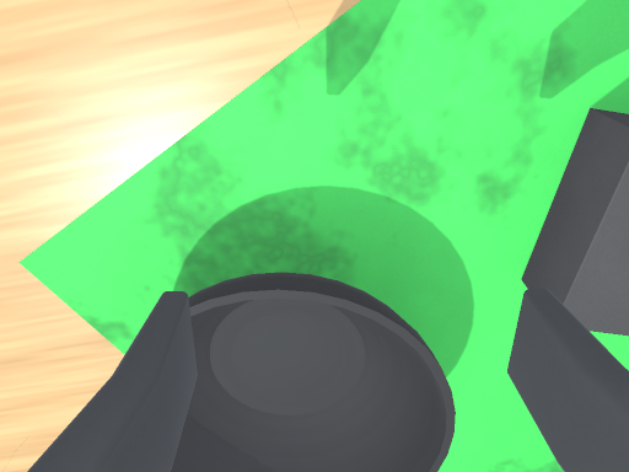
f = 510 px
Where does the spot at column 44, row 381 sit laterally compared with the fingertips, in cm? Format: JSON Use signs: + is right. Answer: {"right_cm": -12.2}
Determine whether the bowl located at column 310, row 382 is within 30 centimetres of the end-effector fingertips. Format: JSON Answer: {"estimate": true}
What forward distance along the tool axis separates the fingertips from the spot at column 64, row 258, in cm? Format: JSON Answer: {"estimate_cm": 9.3}
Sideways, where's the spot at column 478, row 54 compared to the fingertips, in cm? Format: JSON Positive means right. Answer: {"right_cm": 4.5}
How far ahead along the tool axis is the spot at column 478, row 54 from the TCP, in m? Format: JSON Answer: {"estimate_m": 0.087}
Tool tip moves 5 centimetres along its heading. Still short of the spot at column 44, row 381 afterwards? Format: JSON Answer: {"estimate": true}
